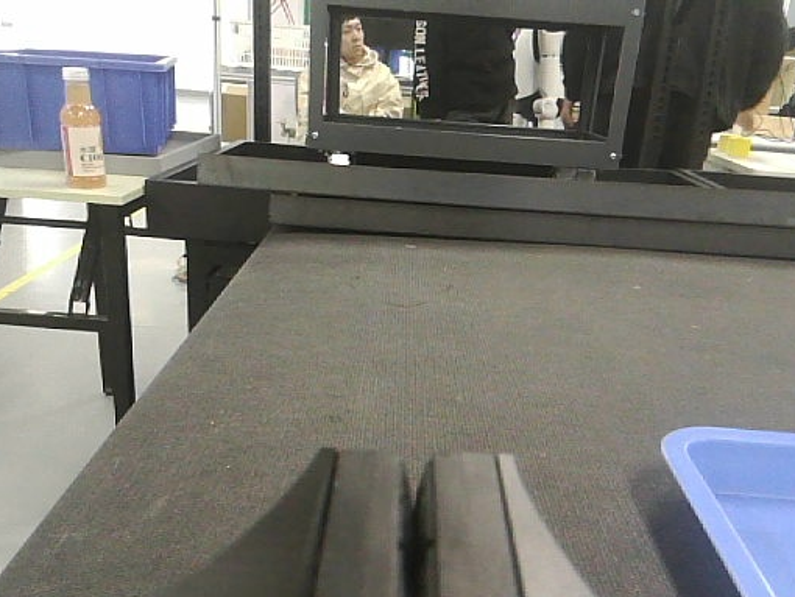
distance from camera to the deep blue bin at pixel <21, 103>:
1.31 meters
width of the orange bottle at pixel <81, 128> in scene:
0.06 meters
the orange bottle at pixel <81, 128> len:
0.19 meters
